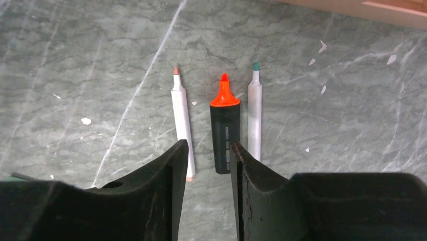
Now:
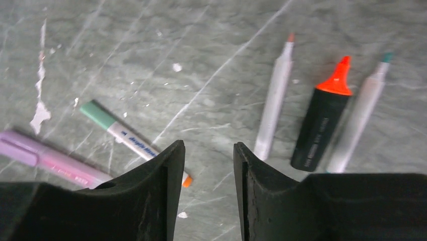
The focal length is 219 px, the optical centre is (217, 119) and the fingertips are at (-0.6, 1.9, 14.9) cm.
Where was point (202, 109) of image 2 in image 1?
[123, 150]
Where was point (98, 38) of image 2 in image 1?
out of view
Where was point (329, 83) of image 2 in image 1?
[218, 99]
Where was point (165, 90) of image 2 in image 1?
[83, 143]
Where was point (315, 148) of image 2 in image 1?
[228, 153]
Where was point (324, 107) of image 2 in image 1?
[222, 119]
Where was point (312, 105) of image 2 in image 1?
[212, 120]
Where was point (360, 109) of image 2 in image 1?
[252, 111]
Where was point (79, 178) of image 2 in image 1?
out of view
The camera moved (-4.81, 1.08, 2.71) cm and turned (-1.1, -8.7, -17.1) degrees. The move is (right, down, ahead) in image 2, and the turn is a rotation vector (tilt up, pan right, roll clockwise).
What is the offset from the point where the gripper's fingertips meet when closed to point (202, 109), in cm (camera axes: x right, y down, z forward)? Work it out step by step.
Match in image 1: (123, 150)
Lens distortion: small
With the camera's turn undone = (123, 150) rotated by (1.1, 8.7, 17.1) degrees = (156, 122)
Disparity in x = 156 − 202 = -46 px
Pixels from centre = 156 − 217 = -61 px
Depth = (focal length × move right − pixels from centre × move ahead) / disparity = (219 × (-4.81) − (-61) × 2.71) / (-46) = (-1053.39 − (-165.31)) / (-46) = -888.08 / (-46) = 19.3 cm
Right of the camera = (x − centre x) × depth / focal length = (202 − 217) × 19.3 / 219 = -1.3 cm
Down from the camera = (y − centre y) × depth / focal length = (109 − 119) × 19.3 / 219 = -0.9 cm
Offset = (right, down, depth) − fingertips = (-1.3, -0.9, 19.3) − (-0.6, 1.9, 14.9) = (-0.7, -2.8, 4.4) cm
Between the fingers? no
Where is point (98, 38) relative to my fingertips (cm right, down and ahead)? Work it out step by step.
Match in image 1: out of view, so can't triangulate
Estimated depth ≈ 18.1 cm
Right of the camera = (x − centre x) × depth / focal length = (98 − 217) × 18.1 / 219 = -9.8 cm
Down from the camera = (y − centre y) × depth / focal length = (38 − 119) × 18.1 / 219 = -6.7 cm
Offset = (right, down, depth) − fingertips = (-9.8, -6.7, 18.1) − (-0.6, 1.9, 14.9) = (-9.2, -8.6, 3.2) cm
Between the fingers? no
